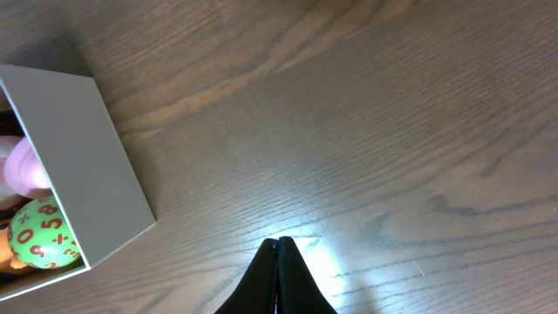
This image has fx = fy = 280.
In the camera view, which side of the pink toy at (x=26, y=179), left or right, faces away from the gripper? left
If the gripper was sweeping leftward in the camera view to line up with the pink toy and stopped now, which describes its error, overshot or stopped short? stopped short
